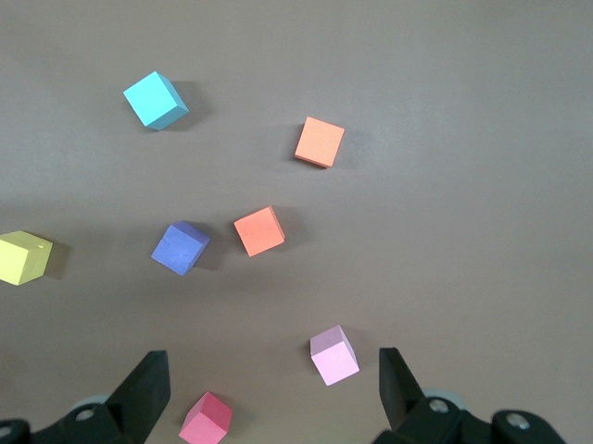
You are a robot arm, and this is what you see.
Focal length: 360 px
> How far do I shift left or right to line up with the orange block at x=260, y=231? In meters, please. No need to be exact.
0.04 meters to the left.
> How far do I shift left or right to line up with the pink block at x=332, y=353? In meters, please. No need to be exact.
0.07 meters to the right.
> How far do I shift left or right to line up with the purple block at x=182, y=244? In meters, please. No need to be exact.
0.17 meters to the left.
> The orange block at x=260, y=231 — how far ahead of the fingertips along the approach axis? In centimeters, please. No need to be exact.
39 centimeters.
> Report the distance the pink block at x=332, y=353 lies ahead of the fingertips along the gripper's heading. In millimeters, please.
394 millimeters.
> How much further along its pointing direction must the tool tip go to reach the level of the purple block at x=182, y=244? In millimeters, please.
396 millimeters.
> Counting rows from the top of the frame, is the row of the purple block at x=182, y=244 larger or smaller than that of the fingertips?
Smaller.
